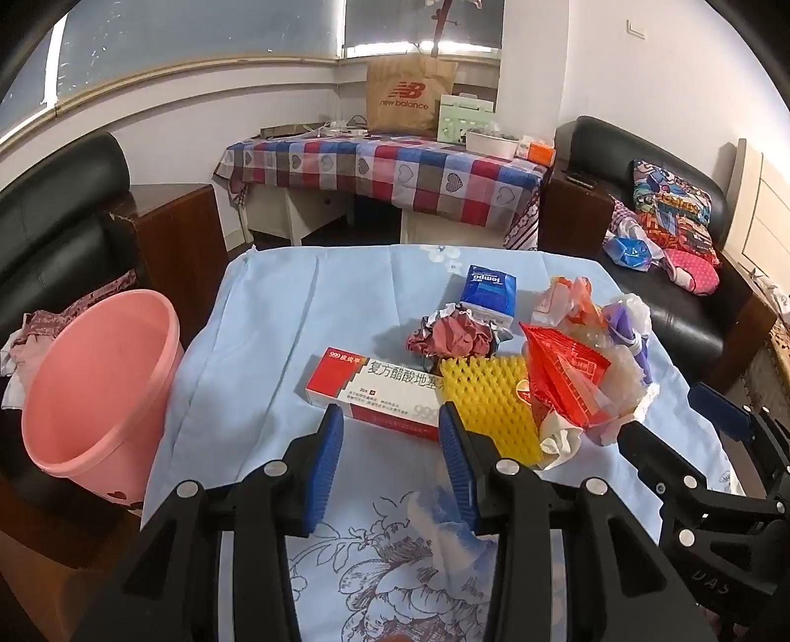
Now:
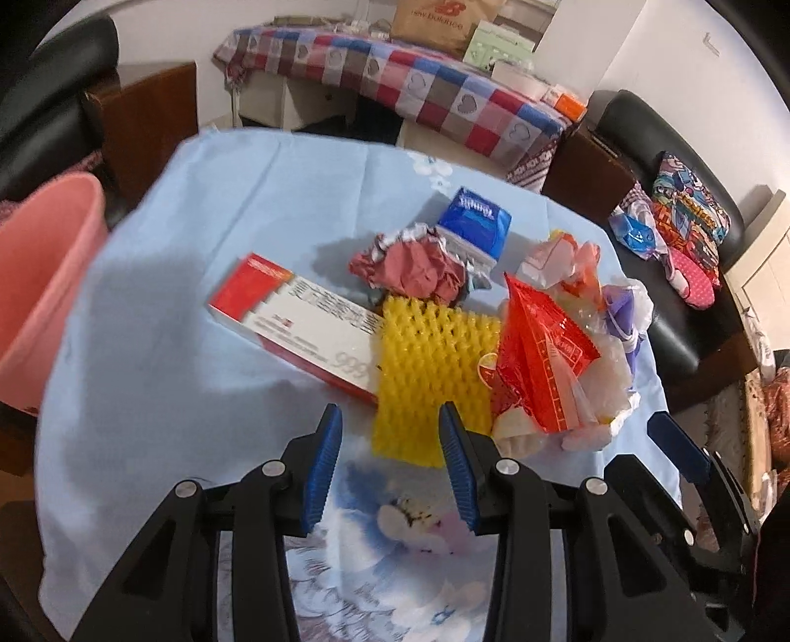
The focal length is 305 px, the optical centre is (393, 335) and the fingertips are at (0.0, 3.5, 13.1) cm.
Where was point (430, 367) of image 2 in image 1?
[483, 399]
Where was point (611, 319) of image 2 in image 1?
[614, 332]
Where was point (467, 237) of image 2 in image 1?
[486, 305]
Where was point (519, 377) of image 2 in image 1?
[549, 395]
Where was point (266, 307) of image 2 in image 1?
[353, 384]
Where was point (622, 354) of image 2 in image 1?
[629, 356]
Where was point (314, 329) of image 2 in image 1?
[393, 393]
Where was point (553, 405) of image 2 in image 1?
[581, 409]
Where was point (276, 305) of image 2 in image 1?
[360, 382]
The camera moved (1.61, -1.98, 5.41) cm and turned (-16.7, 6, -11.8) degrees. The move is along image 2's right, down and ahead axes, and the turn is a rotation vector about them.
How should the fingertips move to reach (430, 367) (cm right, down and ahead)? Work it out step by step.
In image 1: (483, 399)
Lens distortion: too large to triangulate
Estimated depth ≈ 13.9 cm
Right of the camera = (x - centre x) × depth / focal length = (430 - 393) × 13.9 / 305 = 1.7 cm
Down from the camera = (y - centre y) × depth / focal length = (367 - 335) × 13.9 / 305 = 1.5 cm
From the fingertips = (right, down, depth) - fingertips = (1.7, 1.5, 13.9) - (0.0, 3.5, 13.1) = (1.7, -2.0, 0.8) cm
Between the fingers? maybe
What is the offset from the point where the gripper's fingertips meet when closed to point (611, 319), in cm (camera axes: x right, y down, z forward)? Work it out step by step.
In image 1: (614, 332)
Lens distortion: too large to triangulate
Estimated depth ≈ 19.4 cm
Right of the camera ≈ 17.1 cm
Down from the camera ≈ -1.3 cm
From the fingertips = (right, down, depth) - fingertips = (17.1, -1.3, 19.4) - (0.0, 3.5, 13.1) = (17.1, -4.8, 6.3) cm
Between the fingers? no
